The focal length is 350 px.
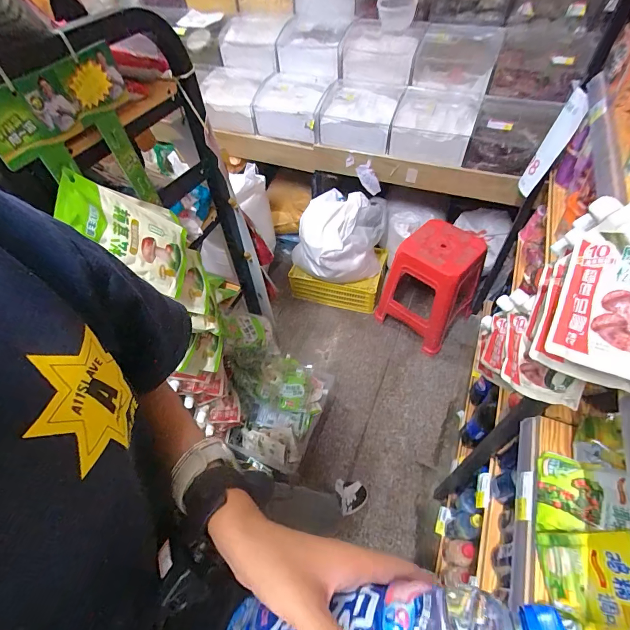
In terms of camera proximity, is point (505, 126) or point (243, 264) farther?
point (505, 126)

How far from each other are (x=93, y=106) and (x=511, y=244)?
4.590 ft

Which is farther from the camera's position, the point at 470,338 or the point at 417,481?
the point at 470,338

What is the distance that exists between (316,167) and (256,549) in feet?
4.846

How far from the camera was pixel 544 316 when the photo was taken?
442 millimetres

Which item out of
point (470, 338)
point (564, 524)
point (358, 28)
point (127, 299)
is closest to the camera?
point (127, 299)

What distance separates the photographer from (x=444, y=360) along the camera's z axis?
4.809 ft

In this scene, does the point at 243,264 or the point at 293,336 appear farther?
the point at 293,336

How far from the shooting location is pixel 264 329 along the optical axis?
0.997 meters

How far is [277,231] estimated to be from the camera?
1.833 meters

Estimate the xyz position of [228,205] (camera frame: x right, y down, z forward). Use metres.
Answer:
(-0.205, -0.259, 0.835)

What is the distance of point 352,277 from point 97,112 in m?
1.183

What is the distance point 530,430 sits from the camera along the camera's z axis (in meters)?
0.640

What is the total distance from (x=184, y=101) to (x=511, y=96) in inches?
44.45

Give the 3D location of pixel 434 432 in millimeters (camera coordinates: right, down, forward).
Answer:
(453, 444, 1335)

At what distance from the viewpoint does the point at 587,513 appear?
1.625 feet

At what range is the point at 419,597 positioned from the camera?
8.21 inches

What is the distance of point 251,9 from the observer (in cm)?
147.1

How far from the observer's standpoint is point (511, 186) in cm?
120.6

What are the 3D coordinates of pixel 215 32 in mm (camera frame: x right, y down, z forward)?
(-444, -1262, 1576)

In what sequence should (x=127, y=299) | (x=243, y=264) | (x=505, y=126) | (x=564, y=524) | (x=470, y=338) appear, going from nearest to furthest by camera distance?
(x=127, y=299) → (x=564, y=524) → (x=243, y=264) → (x=505, y=126) → (x=470, y=338)

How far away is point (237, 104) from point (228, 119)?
0.089 meters

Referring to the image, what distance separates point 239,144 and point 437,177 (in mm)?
882
